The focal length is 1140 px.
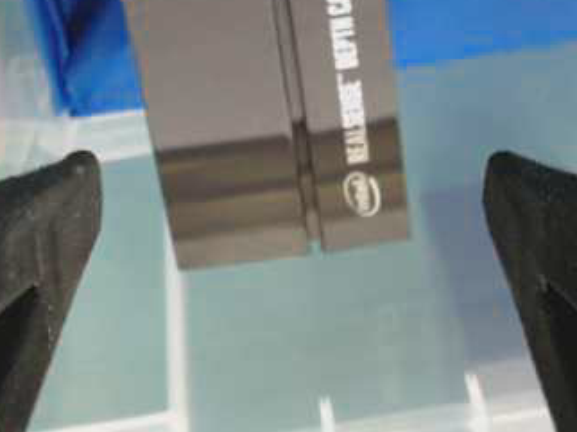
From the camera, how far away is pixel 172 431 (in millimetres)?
239

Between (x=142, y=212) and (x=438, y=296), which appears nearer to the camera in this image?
(x=438, y=296)

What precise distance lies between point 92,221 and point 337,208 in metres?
0.102

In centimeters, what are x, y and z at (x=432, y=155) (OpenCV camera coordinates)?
(4.5, -1.9, 36.0)

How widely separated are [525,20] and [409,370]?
0.133 metres

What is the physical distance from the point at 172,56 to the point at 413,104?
0.130 m

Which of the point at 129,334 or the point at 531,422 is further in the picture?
the point at 129,334

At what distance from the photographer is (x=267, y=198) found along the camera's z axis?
257 millimetres

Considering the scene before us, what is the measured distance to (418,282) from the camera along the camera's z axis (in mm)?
279

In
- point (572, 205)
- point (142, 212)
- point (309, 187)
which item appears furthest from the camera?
point (142, 212)

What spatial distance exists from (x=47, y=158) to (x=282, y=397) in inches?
4.30

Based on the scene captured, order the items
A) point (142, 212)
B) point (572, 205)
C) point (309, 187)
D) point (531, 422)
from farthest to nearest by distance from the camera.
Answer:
1. point (142, 212)
2. point (309, 187)
3. point (531, 422)
4. point (572, 205)

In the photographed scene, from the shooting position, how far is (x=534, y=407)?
0.232 m

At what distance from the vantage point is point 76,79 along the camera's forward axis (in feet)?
1.061

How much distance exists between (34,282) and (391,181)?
0.128 m

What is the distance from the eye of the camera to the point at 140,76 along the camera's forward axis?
0.240 metres

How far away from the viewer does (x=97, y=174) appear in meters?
0.165

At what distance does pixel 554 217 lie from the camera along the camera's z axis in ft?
0.433

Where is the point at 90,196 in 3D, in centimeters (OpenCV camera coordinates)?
(-2.9, -0.3, 16.5)

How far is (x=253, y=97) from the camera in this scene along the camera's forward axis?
244mm

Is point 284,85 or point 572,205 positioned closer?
point 572,205

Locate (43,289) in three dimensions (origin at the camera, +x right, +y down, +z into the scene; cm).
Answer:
(-3.1, 0.9, 14.7)
